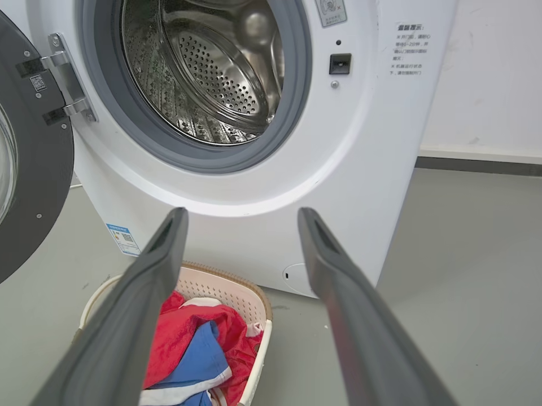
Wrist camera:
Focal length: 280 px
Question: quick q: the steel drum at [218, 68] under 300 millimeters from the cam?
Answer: No.

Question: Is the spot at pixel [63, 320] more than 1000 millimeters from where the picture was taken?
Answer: No.

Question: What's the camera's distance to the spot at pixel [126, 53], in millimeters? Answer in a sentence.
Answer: In camera coordinates, the spot at pixel [126, 53] has a depth of 435 millimeters.

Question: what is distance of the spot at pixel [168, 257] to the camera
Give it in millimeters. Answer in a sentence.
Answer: The camera sees the spot at pixel [168, 257] at a depth of 83 millimeters.

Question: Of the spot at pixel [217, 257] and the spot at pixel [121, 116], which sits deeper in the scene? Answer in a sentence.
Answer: Given the spot at pixel [217, 257] and the spot at pixel [121, 116], the farther one from the lens is the spot at pixel [217, 257].

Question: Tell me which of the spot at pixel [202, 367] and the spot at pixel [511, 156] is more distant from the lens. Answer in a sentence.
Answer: Of the spot at pixel [202, 367] and the spot at pixel [511, 156], the camera is farther from the spot at pixel [511, 156].

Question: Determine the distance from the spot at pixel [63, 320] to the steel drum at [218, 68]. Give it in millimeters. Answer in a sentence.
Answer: distance from the spot at pixel [63, 320] to the steel drum at [218, 68] is roughly 729 millimeters

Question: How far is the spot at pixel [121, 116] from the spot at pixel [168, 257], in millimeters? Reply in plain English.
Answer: Straight-line distance, the spot at pixel [121, 116] to the spot at pixel [168, 257]: 444 millimeters.

